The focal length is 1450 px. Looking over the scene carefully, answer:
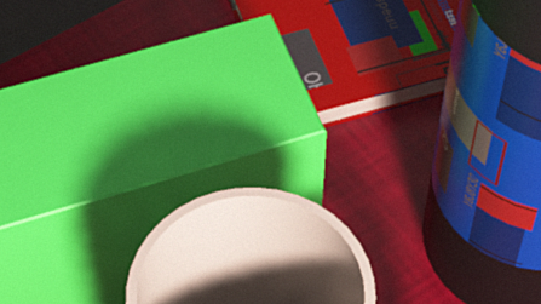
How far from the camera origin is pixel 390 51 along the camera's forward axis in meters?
0.594

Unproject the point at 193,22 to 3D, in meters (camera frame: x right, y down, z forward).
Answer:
(-0.033, -0.056, 0.619)

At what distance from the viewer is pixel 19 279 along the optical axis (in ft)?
1.635

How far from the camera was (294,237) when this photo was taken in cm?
44.8

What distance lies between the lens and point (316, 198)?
52.5 cm

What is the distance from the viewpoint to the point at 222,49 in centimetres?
51.1

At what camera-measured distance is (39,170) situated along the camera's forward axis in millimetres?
482

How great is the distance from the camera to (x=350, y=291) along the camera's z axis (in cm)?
44.1

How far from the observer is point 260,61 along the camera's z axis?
508 mm

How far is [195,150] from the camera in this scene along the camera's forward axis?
48.7 cm
